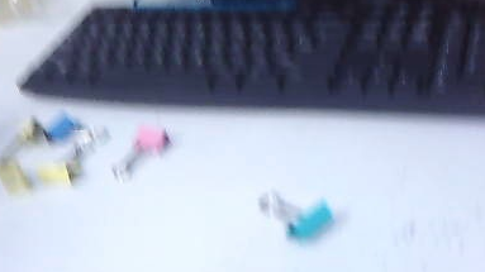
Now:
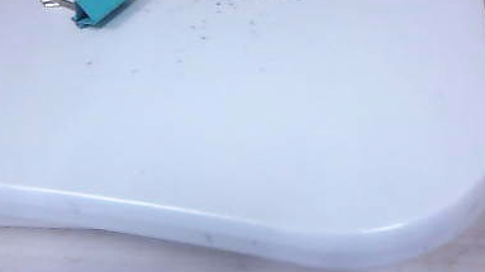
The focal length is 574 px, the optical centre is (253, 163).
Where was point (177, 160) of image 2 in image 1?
out of view
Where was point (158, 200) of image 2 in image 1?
out of view
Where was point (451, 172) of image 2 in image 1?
out of view
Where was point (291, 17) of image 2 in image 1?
[455, 269]
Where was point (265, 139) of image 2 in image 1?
out of view
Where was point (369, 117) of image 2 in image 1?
out of view
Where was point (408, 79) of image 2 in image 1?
out of view
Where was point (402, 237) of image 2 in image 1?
out of view
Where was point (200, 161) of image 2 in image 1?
out of view
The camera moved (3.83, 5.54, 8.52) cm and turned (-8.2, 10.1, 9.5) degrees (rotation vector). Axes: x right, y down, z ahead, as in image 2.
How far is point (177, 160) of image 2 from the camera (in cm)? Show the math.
In image 1: out of view, so can't triangulate
Estimated depth ≈ 18.5 cm
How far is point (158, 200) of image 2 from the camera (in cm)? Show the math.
In image 1: out of view, so can't triangulate
Estimated depth ≈ 17.5 cm
